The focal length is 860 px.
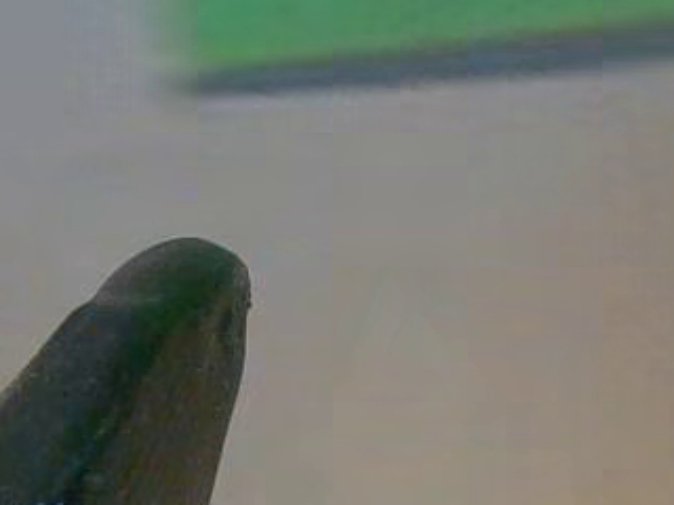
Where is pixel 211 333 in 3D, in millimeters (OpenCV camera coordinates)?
(-12, 8, 90)

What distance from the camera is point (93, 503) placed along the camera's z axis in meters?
0.065

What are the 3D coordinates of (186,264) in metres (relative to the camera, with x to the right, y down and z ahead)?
(-0.015, 0.001, 0.093)

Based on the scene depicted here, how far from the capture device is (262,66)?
0.335m

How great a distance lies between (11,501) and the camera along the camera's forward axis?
0.062 m

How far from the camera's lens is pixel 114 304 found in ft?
0.271

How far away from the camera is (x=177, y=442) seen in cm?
8.1

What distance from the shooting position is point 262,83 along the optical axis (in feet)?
1.119

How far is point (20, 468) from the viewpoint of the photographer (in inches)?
2.55

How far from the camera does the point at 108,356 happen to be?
7.4 centimetres

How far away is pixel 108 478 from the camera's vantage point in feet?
0.219
